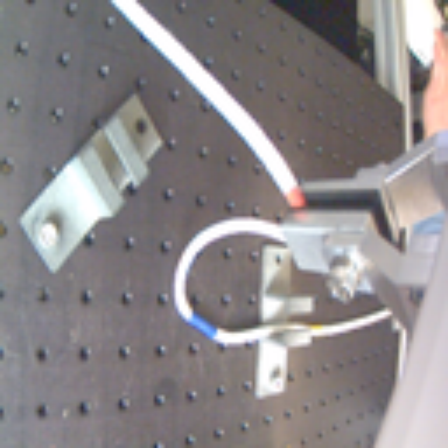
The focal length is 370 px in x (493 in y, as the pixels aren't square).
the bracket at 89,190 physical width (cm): 3.2
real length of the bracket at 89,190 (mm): 87
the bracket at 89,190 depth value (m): 0.192
